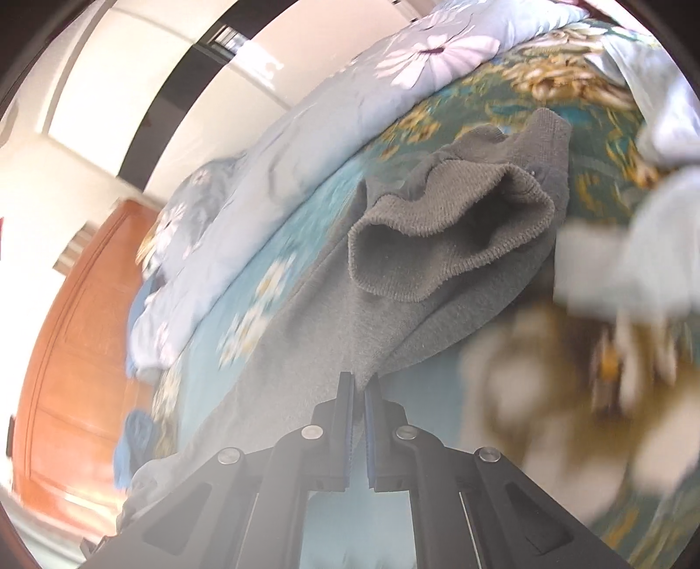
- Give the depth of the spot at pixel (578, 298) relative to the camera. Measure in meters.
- The spot at pixel (578, 298) sits 0.100 m from the camera.
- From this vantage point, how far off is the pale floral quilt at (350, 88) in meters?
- Along the camera's viewing axis, the pale floral quilt at (350, 88) is 0.355 m out.
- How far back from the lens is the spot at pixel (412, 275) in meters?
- The depth of the spot at pixel (412, 275) is 0.110 m.
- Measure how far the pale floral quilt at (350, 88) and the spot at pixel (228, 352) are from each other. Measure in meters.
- The vector from the pale floral quilt at (350, 88) to the spot at pixel (228, 352) has a length of 0.494 m.
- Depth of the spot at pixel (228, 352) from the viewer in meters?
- The spot at pixel (228, 352) has a depth from the camera of 0.384 m.
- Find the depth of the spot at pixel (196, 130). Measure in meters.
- The depth at the spot at pixel (196, 130) is 1.182 m.
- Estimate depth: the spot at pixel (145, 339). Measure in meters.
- Seen from the camera, the spot at pixel (145, 339) lies at a depth of 0.665 m.
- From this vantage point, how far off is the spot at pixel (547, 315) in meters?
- The photo places the spot at pixel (547, 315) at a depth of 0.110 m.
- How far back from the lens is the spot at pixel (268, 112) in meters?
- The spot at pixel (268, 112) lies at roughly 1.241 m from the camera.
